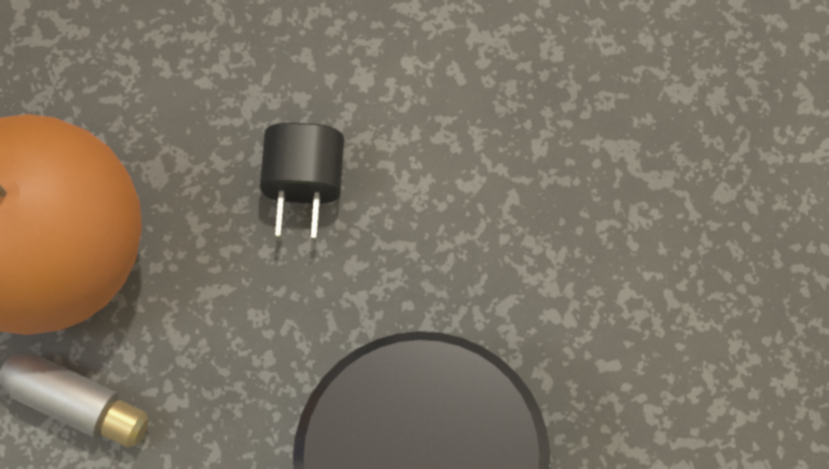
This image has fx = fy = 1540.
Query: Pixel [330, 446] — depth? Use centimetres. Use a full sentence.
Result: Pixel [330, 446] has a depth from the camera of 50.5 cm.
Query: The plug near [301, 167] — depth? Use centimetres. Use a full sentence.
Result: The plug near [301, 167] has a depth from the camera of 54.4 cm.
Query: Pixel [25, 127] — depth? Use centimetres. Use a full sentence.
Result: Pixel [25, 127] has a depth from the camera of 51.1 cm.
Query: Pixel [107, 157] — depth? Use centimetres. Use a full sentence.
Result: Pixel [107, 157] has a depth from the camera of 51.9 cm.
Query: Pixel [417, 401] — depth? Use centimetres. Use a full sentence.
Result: Pixel [417, 401] has a depth from the camera of 50.9 cm.
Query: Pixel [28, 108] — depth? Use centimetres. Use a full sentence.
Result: Pixel [28, 108] has a depth from the camera of 57.8 cm.
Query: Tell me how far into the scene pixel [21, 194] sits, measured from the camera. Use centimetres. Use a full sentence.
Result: The distance from the camera to pixel [21, 194] is 49.5 cm.
